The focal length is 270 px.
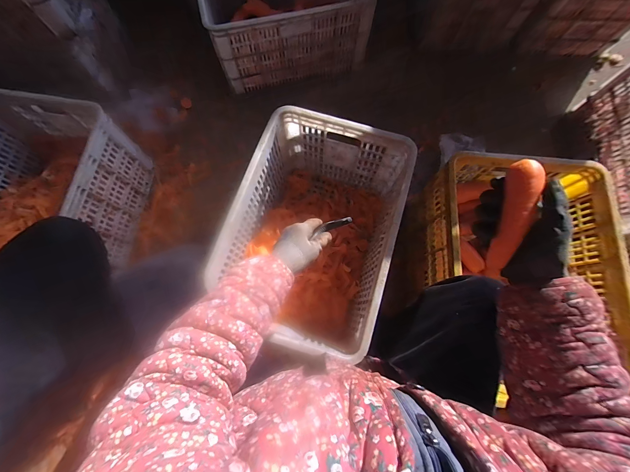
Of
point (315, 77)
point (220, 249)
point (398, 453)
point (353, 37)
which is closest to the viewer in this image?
point (398, 453)

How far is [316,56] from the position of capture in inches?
37.09

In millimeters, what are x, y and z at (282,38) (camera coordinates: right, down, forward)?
(-101, -616, 853)

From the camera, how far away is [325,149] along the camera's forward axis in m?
0.78

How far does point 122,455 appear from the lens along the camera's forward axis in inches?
8.17

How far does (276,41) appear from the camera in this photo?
0.85m

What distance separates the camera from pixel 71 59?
2.542 ft

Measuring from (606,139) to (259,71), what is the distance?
134.1cm

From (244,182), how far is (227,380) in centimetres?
42.3

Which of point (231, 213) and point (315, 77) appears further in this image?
point (315, 77)

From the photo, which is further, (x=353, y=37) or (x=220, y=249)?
(x=353, y=37)

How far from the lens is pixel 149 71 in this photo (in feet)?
3.62

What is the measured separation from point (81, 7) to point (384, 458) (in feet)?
3.99

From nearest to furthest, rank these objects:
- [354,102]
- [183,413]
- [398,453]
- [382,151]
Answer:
[398,453]
[183,413]
[382,151]
[354,102]

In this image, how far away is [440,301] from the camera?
459 mm

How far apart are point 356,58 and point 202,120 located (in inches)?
23.66

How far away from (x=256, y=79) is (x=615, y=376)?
108.6 cm

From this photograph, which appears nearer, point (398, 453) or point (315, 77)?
point (398, 453)

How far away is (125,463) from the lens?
0.20 metres

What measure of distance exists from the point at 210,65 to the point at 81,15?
0.39 meters

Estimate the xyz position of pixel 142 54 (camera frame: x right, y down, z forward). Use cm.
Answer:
(-69.1, -72.9, 109.8)

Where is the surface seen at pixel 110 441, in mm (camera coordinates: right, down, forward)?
(-172, 173, 230)

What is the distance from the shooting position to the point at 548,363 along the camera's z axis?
0.965ft
